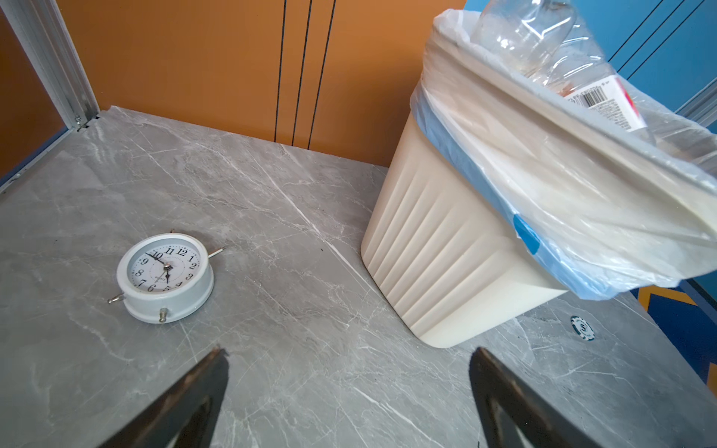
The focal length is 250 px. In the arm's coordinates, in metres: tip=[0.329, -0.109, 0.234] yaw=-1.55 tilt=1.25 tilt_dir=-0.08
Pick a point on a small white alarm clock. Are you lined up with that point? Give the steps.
Small white alarm clock: at (165, 274)
Spot straight below the gripper: (280, 437)
Error right in the picture ≈ -0.148 m
Error up in the picture ≈ 0.123 m
Picture right, in the arm's axes = (cos(yaw), sin(yaw)) = (cos(-1.55), sin(-1.55)) = (0.021, -1.000)
Picture up, in the arm's axes = (-sin(yaw), cos(yaw)) = (1.000, 0.021)
Move = error right · picture right + error up · picture up = -0.148 · (0.021, -1.000) + 0.123 · (1.000, 0.021) = (0.120, 0.151) m
Target = tip + move = (0.329, -0.109) + (0.120, 0.151) = (0.449, 0.042) m
Length of the move = √(0.120² + 0.151²) = 0.193 m
Lined up (within 0.02 m)? 0.193 ≥ 0.02, so no
